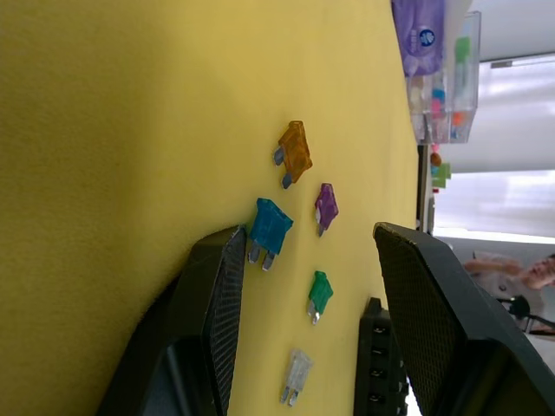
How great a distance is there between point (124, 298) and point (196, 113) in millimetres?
41

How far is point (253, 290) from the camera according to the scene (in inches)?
4.00

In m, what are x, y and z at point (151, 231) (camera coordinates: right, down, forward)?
(-0.024, 0.005, 0.065)

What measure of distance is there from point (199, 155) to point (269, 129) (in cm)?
3.6

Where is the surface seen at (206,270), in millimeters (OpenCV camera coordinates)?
(-14, 12, 67)

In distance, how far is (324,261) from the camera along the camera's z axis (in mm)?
163

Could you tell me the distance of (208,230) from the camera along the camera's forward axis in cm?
8.1

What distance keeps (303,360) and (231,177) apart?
8.7 cm

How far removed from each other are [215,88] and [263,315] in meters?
0.068

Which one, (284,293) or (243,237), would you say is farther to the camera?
(284,293)

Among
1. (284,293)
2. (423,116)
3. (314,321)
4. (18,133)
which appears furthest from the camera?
(423,116)

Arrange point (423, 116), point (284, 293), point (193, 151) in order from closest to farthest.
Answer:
point (193, 151)
point (284, 293)
point (423, 116)

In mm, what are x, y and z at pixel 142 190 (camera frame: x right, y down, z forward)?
(-25, -3, 63)

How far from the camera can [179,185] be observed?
7.2 cm

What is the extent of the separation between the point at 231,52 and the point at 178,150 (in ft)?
0.109

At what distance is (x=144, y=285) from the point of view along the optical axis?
65 mm

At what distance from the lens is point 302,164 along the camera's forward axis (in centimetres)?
12.4

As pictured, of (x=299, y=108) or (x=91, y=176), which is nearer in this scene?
(x=91, y=176)

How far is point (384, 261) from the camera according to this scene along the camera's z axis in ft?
0.302

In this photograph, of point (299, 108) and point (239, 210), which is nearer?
point (239, 210)

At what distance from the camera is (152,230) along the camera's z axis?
0.215 ft

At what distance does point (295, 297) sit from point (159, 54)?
0.315ft

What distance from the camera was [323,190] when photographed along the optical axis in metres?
0.151
